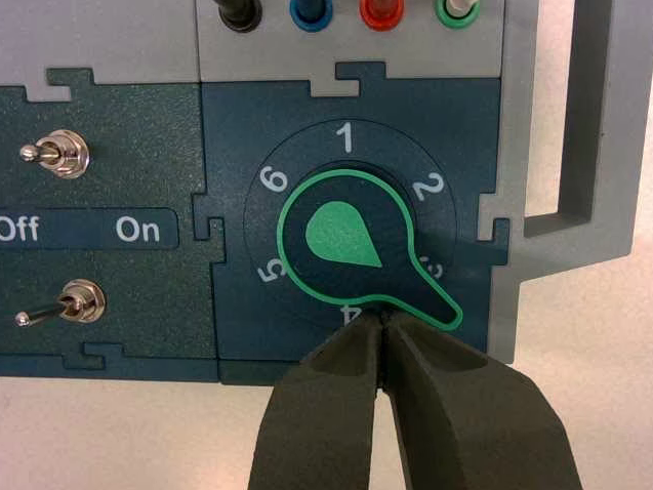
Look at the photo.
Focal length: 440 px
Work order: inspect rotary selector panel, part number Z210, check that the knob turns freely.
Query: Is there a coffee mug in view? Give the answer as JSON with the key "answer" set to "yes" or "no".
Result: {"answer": "no"}
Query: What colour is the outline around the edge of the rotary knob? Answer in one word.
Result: Green
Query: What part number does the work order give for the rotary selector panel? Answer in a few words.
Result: Part number Z210
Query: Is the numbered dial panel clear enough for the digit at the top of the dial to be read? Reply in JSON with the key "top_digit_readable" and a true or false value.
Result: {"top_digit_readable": true}
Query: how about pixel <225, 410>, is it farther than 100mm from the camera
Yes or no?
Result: yes
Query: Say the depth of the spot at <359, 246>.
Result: roughly 130mm
